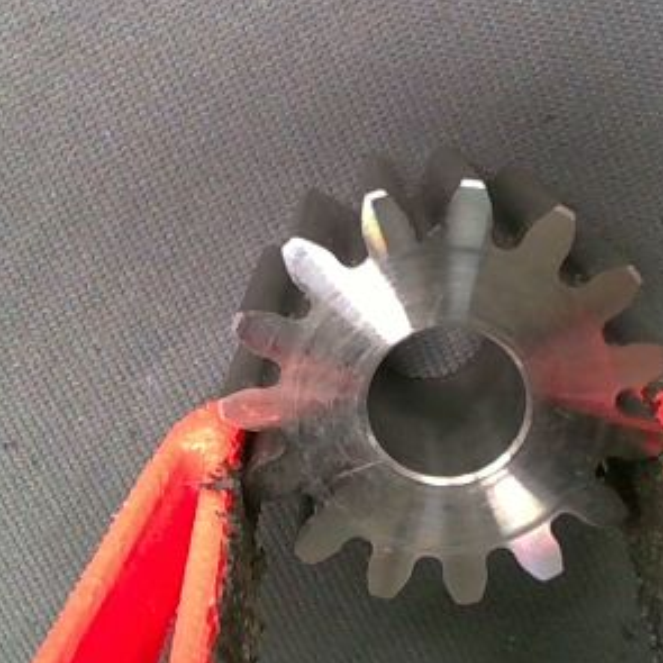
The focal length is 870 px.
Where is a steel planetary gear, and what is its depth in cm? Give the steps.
Pixel: (421, 461)
Endpoints: (362, 215), (552, 577)
Size in the image = sqrt((552 - 362)^2 + (577 - 215)^2) = 409 px
True size ≈ 3.9 cm
Depth = focal length * true size / size in the image = 870 * 3.9 / 409 = 8.3 cm
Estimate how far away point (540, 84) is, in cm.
10.0
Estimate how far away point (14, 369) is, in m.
0.105
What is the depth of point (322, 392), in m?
0.081
